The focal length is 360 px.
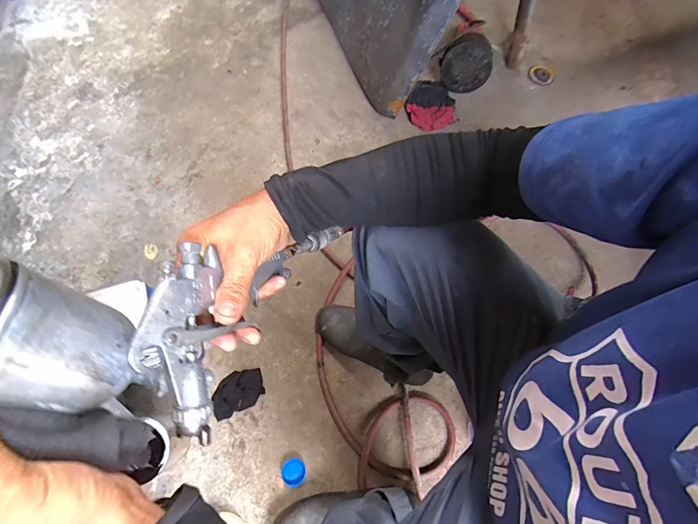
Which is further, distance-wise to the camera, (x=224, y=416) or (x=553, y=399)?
(x=224, y=416)

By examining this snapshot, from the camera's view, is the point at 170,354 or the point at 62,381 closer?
the point at 62,381

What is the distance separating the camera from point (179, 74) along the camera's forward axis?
3.052ft

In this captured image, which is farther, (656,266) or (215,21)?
(215,21)

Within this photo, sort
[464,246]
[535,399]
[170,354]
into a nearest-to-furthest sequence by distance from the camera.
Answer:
[170,354] < [535,399] < [464,246]

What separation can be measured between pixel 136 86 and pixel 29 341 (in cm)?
95.4

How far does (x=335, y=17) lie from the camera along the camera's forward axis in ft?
3.10

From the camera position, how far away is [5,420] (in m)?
0.20

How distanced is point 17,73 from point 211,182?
601 mm

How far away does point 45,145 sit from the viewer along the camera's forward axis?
33.61 inches

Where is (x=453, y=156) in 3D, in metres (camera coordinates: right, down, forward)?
(0.089, -0.090, 0.304)

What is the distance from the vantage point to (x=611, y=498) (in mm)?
191

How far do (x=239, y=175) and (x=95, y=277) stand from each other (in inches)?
15.16

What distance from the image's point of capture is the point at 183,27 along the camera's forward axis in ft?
3.20

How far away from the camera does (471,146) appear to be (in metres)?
0.31

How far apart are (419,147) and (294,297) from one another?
1.758ft

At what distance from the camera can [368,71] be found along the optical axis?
2.898 feet

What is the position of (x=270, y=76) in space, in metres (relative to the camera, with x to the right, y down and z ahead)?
(-0.208, -0.490, 0.943)

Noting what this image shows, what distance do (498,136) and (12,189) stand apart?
1.03m

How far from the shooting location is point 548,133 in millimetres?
269

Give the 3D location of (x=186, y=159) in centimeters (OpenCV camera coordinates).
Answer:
(-39.4, -24.8, 86.5)

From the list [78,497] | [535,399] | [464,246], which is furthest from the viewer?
[464,246]

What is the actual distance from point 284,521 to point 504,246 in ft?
1.91
